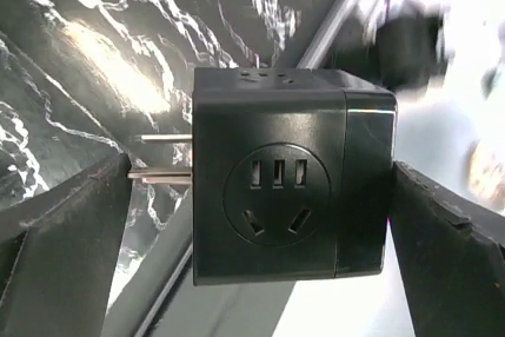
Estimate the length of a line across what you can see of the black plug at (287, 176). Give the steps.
Real span ≈ 5.7 cm
Edges: (192, 176), (390, 176)
Apparent span = 390 − 192 = 198 px
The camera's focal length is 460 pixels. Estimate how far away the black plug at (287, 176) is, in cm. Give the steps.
Depth = focal length × real span / apparent span = 460 × 5.7 / 198 = 13.2 cm
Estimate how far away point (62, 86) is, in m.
0.36
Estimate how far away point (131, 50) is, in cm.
40.4
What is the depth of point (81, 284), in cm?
10.6
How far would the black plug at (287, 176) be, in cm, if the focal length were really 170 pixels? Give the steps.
Depth = focal length × real span / apparent span = 170 × 5.7 / 198 = 4.9 cm
